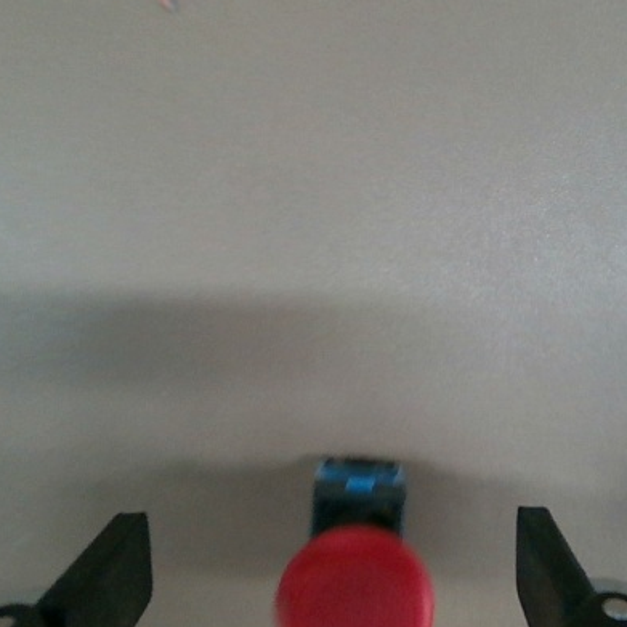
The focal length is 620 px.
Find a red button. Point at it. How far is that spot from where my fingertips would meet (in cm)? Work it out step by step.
Where the fingertips would meet: at (336, 524), depth: about 16.4 cm
Red button: at (355, 603), depth: about 15.1 cm
Forward = object depth - fingertip depth = 15.1 - 16.4 = -1.3 cm
Right of the fingertips: about 0.5 cm
Down from the fingertips: about 1.4 cm
Total distance = sqrt(forward^2 + right^2 + down^2) = sqrt((-1.3)^2 + 0.5^2 + 1.4^2) = 2.0 cm
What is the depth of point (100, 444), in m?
0.225
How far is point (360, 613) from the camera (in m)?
0.151
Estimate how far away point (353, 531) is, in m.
0.159
